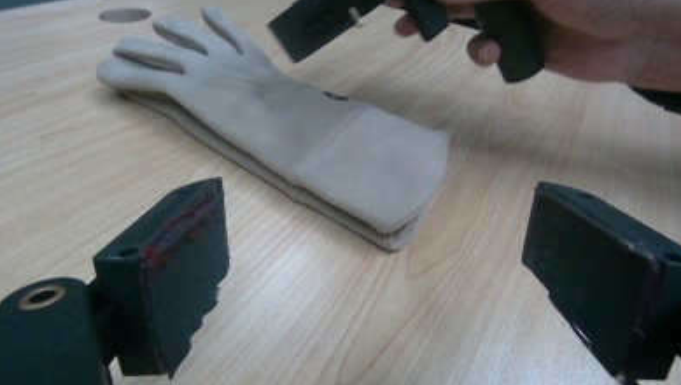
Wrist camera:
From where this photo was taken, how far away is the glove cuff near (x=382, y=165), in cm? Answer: It's about 19.7 cm away.
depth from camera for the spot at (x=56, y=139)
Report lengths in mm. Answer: 227 mm from the camera.
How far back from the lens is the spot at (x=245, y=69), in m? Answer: The spot at (x=245, y=69) sits about 0.243 m away.
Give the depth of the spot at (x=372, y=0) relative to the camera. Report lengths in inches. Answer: Estimated at 6.9 in.
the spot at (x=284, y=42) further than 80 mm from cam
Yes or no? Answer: Yes
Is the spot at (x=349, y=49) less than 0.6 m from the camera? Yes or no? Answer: Yes
